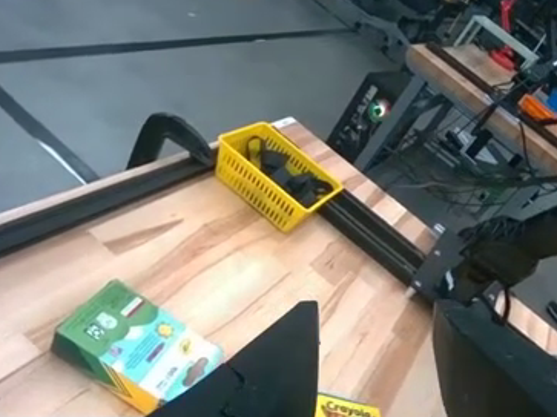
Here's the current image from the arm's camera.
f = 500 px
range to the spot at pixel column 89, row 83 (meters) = 2.217
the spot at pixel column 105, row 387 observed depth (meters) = 0.406
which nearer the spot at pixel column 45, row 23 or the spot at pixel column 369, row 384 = spot at pixel column 369, row 384
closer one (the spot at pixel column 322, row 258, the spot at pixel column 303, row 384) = spot at pixel column 303, row 384
